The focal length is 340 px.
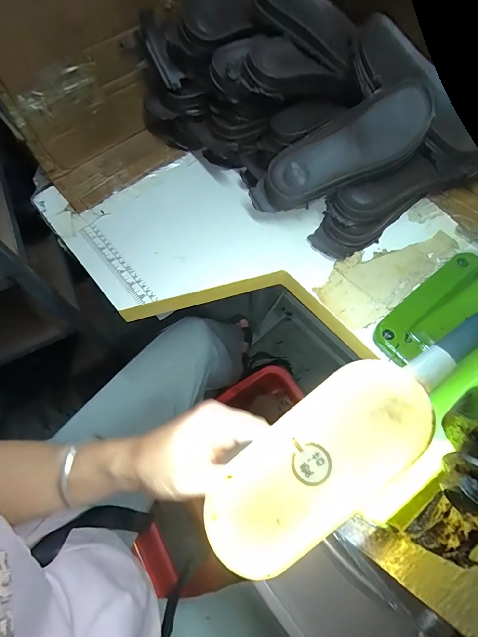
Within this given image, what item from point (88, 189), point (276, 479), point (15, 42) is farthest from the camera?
point (88, 189)

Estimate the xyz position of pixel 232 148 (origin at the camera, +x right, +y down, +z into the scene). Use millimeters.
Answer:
(-9, -257, 507)

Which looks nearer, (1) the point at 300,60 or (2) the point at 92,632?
(2) the point at 92,632

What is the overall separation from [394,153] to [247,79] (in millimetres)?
222

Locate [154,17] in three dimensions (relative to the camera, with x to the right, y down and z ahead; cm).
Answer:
(-12.4, -44.5, 49.5)

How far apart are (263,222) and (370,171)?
15.6 cm

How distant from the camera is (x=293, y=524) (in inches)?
3.92

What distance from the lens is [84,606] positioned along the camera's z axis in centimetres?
32.9

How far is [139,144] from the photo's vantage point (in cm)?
53.9

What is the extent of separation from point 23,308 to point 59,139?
33.4cm

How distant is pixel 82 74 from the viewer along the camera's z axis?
0.49 m

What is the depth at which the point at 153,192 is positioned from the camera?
1.667ft

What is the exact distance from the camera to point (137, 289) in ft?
1.48

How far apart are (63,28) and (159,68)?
0.17 meters

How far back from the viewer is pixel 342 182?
450 millimetres

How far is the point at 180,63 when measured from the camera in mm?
509

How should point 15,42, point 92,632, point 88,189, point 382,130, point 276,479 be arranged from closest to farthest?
point 276,479 → point 92,632 → point 15,42 → point 382,130 → point 88,189

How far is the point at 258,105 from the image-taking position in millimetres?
470

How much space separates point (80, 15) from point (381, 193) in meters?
0.42

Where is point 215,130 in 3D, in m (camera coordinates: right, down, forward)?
(-0.035, -0.281, 0.501)

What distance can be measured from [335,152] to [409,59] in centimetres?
16.8

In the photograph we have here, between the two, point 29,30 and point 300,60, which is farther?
point 300,60

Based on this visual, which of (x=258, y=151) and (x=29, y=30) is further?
(x=258, y=151)
